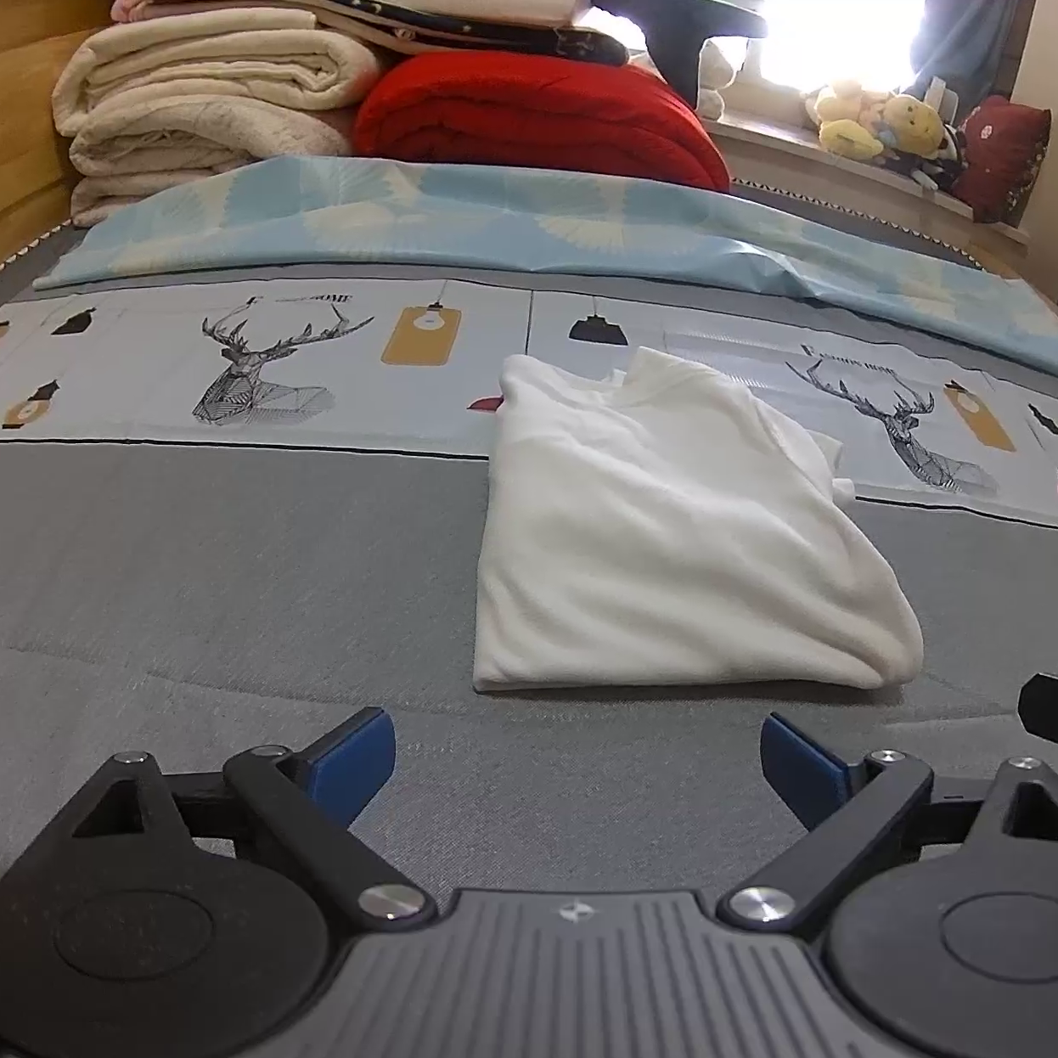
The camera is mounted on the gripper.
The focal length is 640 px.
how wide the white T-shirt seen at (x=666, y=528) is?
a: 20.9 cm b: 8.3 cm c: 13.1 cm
a

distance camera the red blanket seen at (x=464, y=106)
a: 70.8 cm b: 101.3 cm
a

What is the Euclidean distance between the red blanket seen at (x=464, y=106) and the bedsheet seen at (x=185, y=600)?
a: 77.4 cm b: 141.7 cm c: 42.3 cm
a

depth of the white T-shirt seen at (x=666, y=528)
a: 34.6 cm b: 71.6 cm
a

